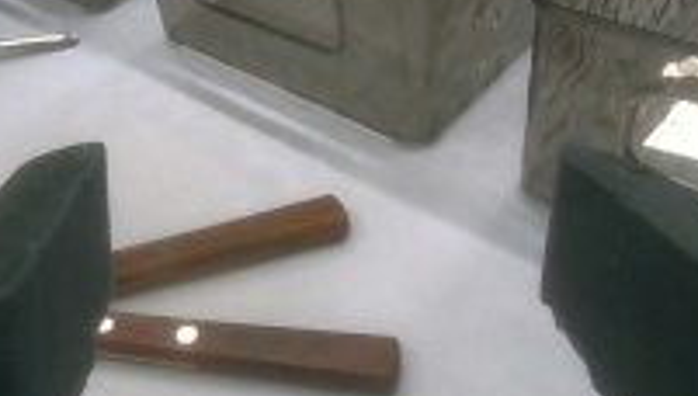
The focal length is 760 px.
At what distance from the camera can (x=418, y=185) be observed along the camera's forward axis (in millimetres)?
275

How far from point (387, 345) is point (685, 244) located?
14.4 cm

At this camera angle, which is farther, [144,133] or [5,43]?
[5,43]

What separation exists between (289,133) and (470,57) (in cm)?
7.5

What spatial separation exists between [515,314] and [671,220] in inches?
6.11

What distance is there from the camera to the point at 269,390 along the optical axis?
0.720 feet

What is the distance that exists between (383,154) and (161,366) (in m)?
0.115

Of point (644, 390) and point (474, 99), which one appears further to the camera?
point (474, 99)

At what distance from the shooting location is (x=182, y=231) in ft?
0.870

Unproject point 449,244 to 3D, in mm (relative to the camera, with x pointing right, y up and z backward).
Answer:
(32, -15, -255)

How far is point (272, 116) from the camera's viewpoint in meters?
0.308

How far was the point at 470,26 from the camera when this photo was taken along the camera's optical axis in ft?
0.898

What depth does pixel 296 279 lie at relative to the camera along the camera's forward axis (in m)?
0.248

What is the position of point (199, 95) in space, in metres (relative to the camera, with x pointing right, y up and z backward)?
(-0.065, 0.045, -0.321)

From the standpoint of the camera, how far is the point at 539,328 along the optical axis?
231 millimetres

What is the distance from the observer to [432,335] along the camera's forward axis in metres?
0.231

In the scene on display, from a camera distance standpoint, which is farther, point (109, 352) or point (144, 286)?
point (144, 286)

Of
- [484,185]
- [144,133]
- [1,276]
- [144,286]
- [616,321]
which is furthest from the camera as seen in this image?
[144,133]

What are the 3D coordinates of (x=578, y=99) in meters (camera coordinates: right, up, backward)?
(0.066, 0.029, -0.228)

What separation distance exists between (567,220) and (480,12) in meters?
0.191

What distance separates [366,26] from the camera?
0.261 m

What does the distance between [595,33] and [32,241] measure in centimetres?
17.5

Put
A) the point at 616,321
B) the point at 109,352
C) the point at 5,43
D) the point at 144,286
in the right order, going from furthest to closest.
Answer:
the point at 5,43
the point at 144,286
the point at 109,352
the point at 616,321
